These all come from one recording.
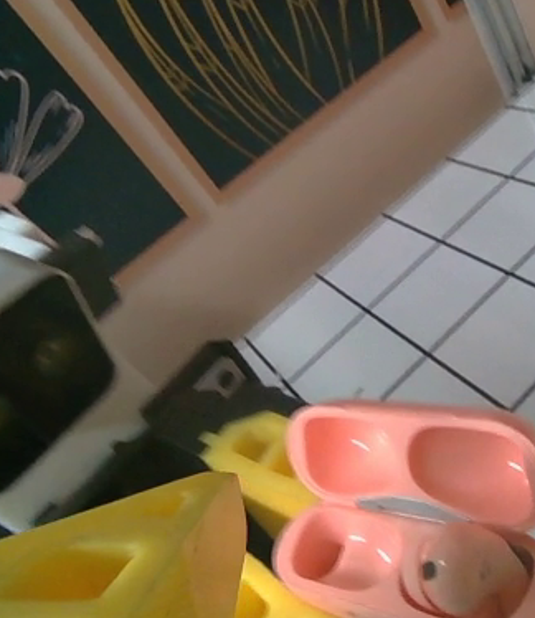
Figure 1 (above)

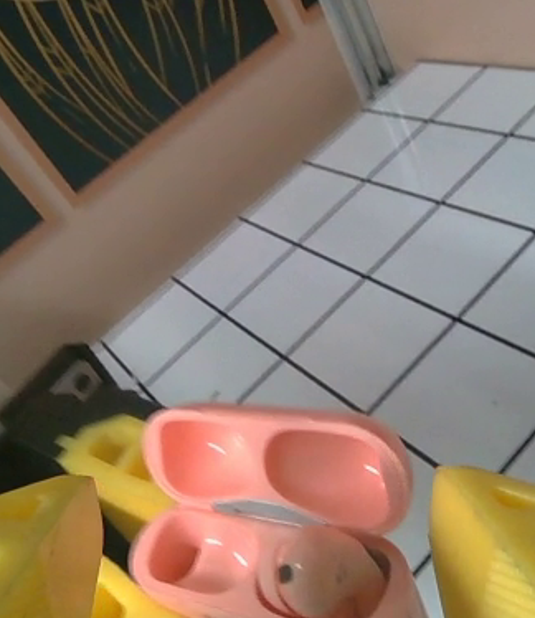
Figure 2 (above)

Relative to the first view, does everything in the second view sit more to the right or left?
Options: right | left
left
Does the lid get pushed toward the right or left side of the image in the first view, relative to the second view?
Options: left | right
right
